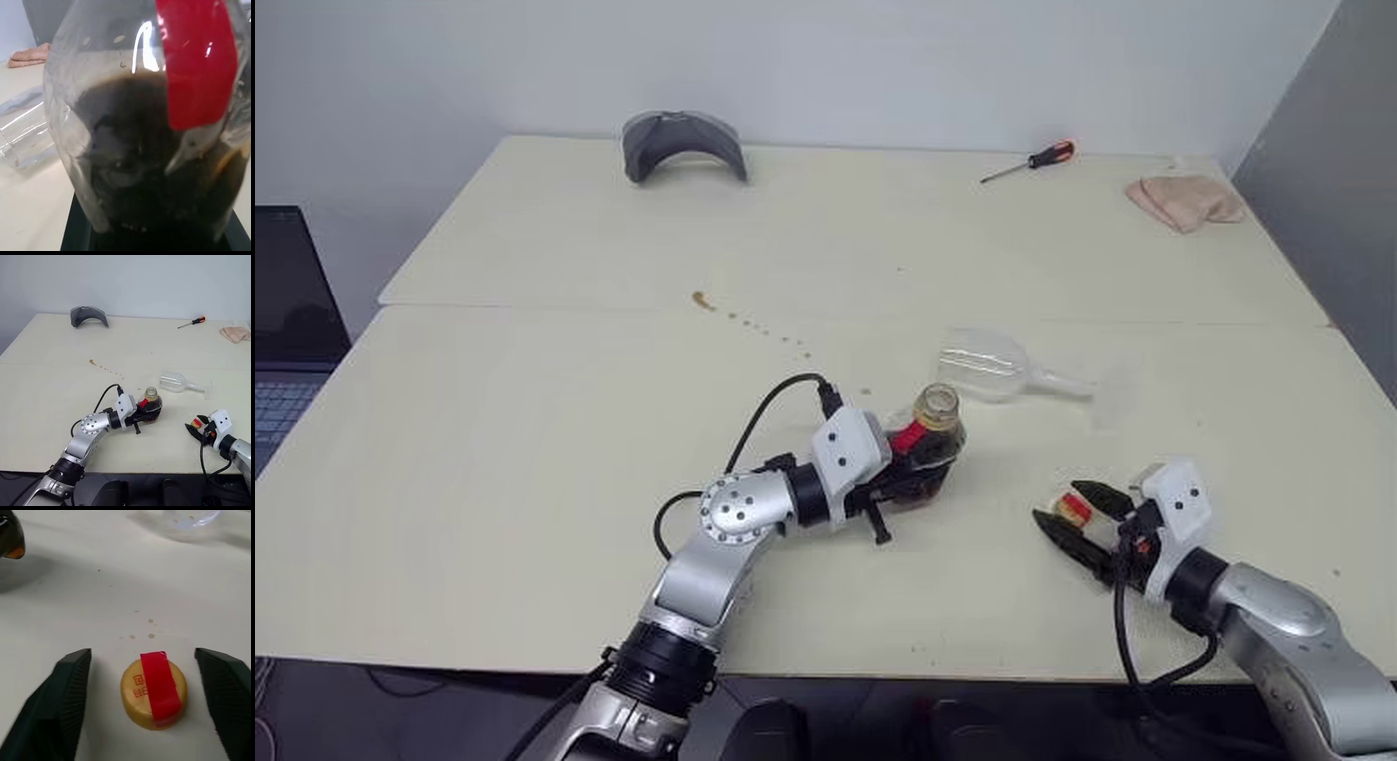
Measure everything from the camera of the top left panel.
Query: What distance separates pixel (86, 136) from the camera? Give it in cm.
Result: Approximately 11.9 cm.
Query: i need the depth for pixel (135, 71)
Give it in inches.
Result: Approximately 4.7 in.
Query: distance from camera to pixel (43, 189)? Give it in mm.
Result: Approximately 186 mm.
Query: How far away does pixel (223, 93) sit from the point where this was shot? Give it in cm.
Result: Approximately 10.6 cm.
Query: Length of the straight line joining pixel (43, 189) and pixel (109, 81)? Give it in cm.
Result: Approximately 12.5 cm.
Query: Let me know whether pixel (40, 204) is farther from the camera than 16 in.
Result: Nope.
